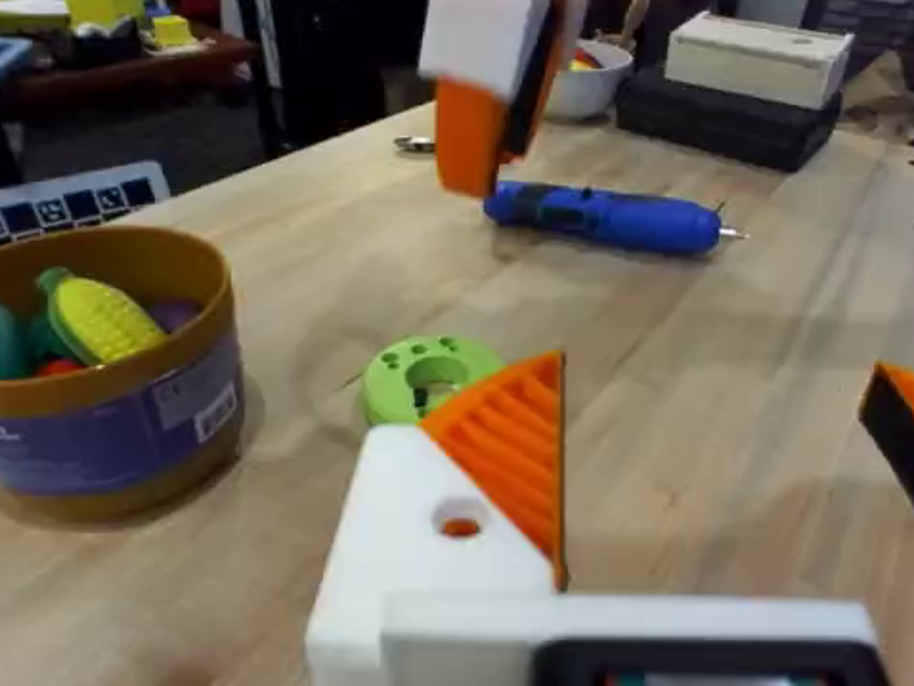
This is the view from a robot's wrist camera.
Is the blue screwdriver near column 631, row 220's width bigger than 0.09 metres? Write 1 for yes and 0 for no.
0

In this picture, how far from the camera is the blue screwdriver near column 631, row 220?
That's 58.0 centimetres.

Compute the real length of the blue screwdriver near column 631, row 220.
23.7 centimetres.

